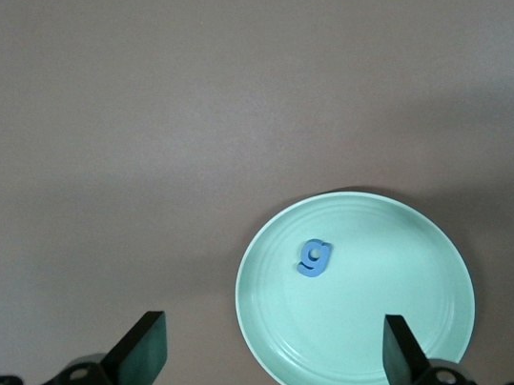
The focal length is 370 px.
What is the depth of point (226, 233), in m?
0.347
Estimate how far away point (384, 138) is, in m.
0.310
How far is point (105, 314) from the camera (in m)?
0.385
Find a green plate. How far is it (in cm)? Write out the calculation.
Location: (311, 329)
Edge pixels: (254, 355), (447, 239)
Size in the image = √((447 − 254)² + (355 − 239)²) = 225 px
True size ≈ 19.8 cm
Distance = focal length × true size ÷ size in the image = 370 × 19.8 ÷ 225 = 32.6 cm
